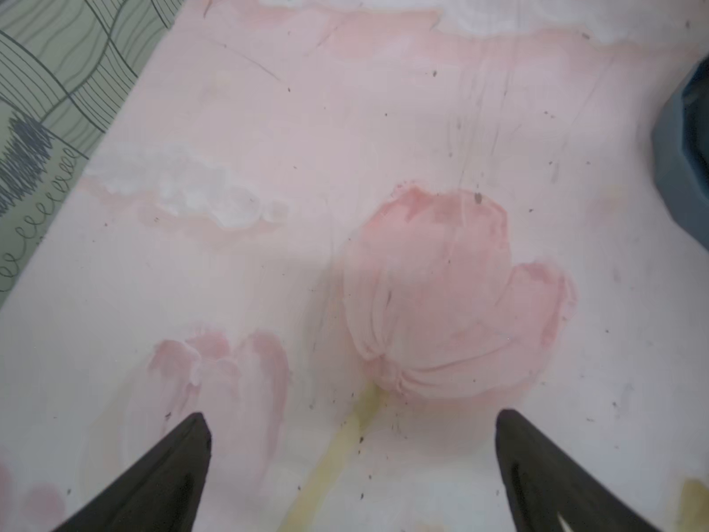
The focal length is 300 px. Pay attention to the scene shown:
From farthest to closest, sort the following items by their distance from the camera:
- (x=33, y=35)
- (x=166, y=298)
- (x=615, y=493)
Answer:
(x=33, y=35) → (x=166, y=298) → (x=615, y=493)

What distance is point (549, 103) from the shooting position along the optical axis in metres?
0.17

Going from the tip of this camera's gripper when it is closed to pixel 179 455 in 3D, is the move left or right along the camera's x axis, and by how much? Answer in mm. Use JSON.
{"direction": "left", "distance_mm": 46}

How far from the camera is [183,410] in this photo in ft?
0.50

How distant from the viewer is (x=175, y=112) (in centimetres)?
20.5

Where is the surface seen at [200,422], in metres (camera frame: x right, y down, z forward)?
(-0.047, 0.044, 0.091)

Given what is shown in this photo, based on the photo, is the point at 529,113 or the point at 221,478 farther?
the point at 529,113

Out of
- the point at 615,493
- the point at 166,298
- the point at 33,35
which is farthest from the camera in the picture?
the point at 33,35

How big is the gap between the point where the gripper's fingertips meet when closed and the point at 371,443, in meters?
0.05

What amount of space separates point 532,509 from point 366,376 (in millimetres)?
79

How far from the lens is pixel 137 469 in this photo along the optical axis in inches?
2.81

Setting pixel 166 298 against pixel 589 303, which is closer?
pixel 589 303

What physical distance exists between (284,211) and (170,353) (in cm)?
9.6

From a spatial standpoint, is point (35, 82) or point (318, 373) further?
point (35, 82)

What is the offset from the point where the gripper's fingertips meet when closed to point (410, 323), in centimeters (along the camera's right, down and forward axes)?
(2.8, -2.1, 5.5)

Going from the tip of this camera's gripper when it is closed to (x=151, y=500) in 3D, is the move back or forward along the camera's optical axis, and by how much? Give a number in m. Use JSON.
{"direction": "back", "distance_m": 0.026}

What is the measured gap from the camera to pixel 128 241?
0.18 metres

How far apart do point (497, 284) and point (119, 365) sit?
0.20m

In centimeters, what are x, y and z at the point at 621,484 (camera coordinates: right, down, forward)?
(11.0, 8.4, 12.5)

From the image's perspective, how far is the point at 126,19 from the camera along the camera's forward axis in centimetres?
24.8

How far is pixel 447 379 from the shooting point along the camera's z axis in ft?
0.47

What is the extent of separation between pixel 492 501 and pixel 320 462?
0.248 ft

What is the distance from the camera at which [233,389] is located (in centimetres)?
15.3

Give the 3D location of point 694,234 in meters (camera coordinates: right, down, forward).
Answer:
(0.165, -0.014, 0.145)

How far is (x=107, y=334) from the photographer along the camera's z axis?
0.17m

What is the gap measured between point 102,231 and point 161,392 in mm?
105
